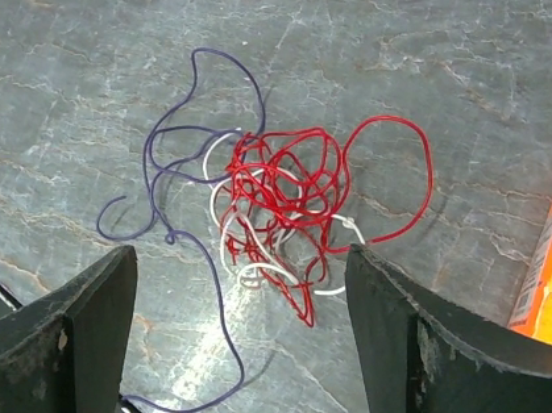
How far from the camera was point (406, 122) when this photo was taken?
28.6 centimetres

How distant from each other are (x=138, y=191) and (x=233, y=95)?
84 mm

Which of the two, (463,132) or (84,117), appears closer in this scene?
(463,132)

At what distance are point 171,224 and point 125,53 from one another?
0.131 metres

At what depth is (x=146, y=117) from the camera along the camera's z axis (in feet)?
1.086

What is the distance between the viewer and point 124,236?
313mm

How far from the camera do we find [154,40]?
1.133 ft

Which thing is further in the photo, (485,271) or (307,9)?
(307,9)

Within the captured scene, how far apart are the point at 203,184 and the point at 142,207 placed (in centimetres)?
4.2

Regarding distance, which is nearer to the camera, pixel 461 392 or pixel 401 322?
pixel 461 392

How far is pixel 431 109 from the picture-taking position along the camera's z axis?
285mm

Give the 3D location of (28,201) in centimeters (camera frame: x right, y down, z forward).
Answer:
(-16.8, -0.3, 33.8)

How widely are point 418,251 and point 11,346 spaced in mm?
221

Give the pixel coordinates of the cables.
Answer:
[276, 199]

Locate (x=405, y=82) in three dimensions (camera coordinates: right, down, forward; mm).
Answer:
(72, -70, 293)

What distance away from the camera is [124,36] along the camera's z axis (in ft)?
1.159

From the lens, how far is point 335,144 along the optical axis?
292 millimetres

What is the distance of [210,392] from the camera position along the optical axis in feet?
0.906
